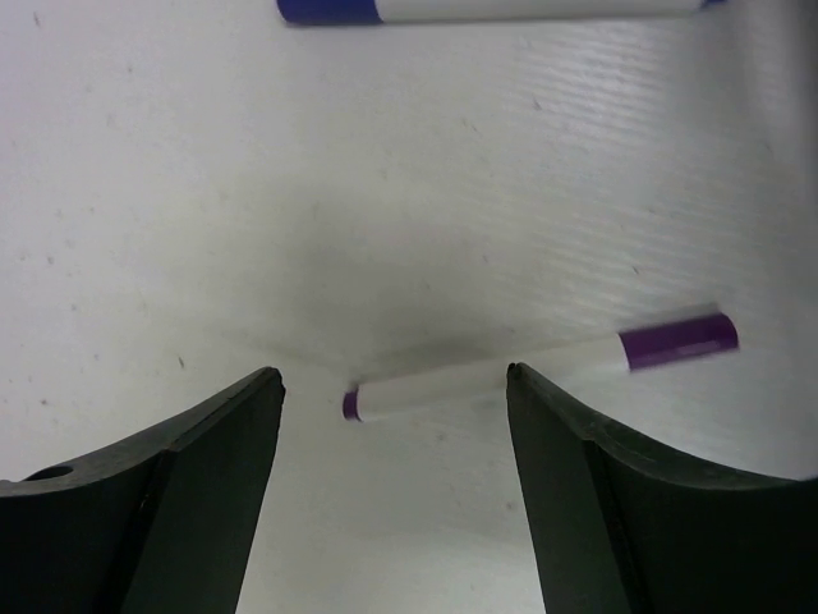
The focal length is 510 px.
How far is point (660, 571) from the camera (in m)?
0.060
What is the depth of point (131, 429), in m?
0.201
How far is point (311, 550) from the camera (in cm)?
19.6
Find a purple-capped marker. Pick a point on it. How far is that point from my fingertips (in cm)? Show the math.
Where the fingertips would meet: pixel (393, 376), depth ≈ 14.9 cm
Purple-capped marker: pixel (626, 352), depth ≈ 15.2 cm
Ahead = object depth - fingertip depth = 15.2 - 14.9 = 0.3 cm
Right of the fingertips ≈ 7.0 cm
Down from the fingertips ≈ -0.7 cm
Distance = √(ahead² + right² + down²) = √(0.3² + 7.0² + (-0.7)²) = 7.0 cm
